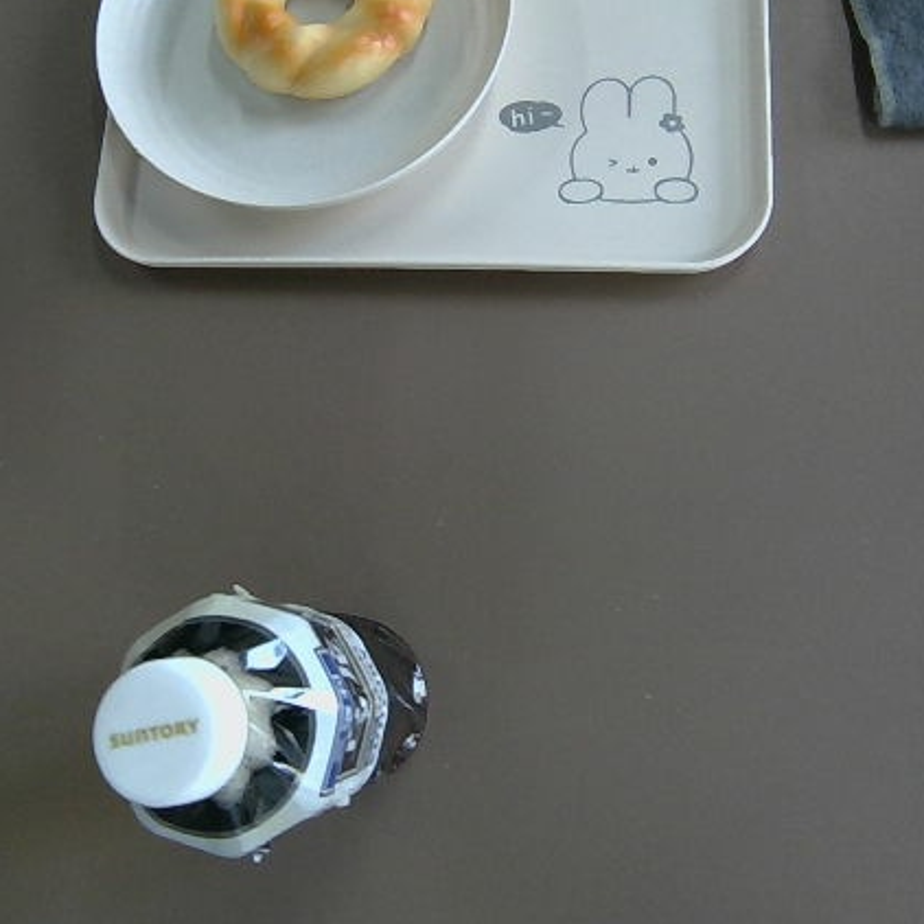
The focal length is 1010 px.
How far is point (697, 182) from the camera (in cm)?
44.5
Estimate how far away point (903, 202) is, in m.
0.429
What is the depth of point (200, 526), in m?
0.443
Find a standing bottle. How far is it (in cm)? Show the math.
Pixel: (252, 725)
Edge pixels: (186, 606), (322, 810)
Size in pixels = √((322 − 186)² + (810 − 606)²) = 245 px
Real size ≈ 6.1 cm
Distance from the camera = focal length × real size / size in pixels = 1010 × 6.1 / 245 = 25.1 cm
